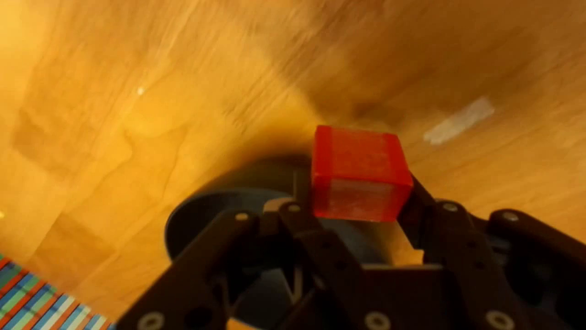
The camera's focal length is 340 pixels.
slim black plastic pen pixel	not found
farther one between the spot at (60, 30) and the spot at (431, 55)	spot at (60, 30)
distance between the red cube at (361, 158) and the spot at (459, 211) (inches)	1.9
sensor-to-spot at (475, 135) distance (inches)	8.2
